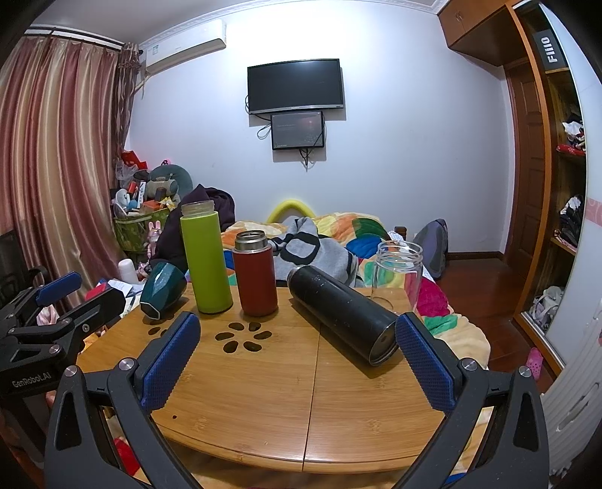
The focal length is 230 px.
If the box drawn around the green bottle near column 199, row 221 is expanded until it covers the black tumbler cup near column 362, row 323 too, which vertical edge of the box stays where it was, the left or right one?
left
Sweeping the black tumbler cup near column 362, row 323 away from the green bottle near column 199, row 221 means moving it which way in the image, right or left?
right
